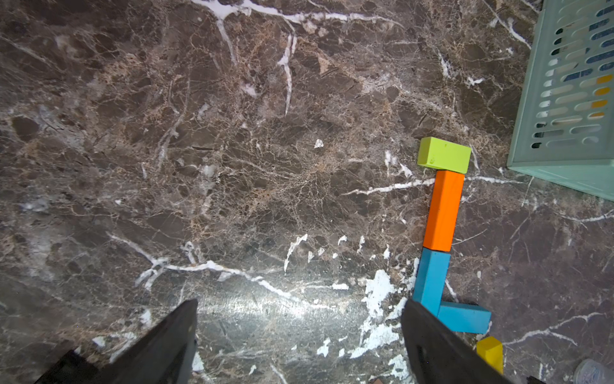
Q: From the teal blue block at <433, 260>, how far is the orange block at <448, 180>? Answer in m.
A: 0.091
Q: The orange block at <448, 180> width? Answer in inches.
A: 1.3
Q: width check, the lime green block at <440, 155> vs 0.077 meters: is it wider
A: no
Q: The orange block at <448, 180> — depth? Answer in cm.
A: 25.3
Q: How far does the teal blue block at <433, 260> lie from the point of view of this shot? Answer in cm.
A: 25.7
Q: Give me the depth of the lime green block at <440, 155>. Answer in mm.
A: 247
